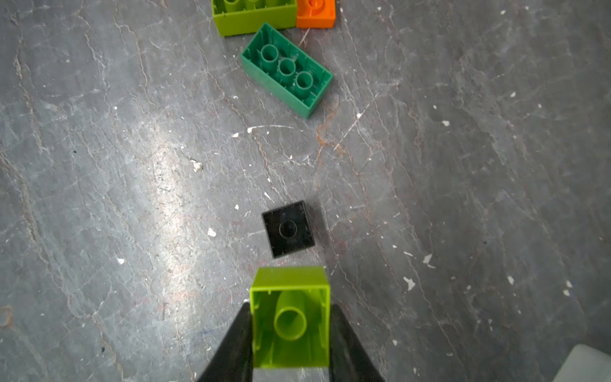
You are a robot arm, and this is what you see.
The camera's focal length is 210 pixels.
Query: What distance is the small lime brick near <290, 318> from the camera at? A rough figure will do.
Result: It's about 4 inches away.
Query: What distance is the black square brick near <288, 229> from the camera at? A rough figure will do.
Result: It's about 6 inches away.
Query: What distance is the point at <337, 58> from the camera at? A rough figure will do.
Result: It's about 7 inches away.
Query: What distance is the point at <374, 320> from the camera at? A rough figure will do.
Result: It's about 7 inches away.
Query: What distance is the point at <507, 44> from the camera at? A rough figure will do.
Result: It's about 8 inches away.
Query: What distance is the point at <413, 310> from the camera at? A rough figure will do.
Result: It's about 7 inches away.
